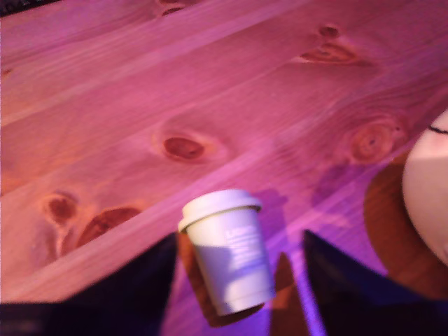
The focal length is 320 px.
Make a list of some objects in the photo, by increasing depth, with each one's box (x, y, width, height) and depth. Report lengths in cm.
white cup with lid: [178, 190, 97, 126], 11.6 cm
white round object: [178, 189, 84, 43], 11.9 cm
white round object: [402, 110, 46, 155], 13.0 cm

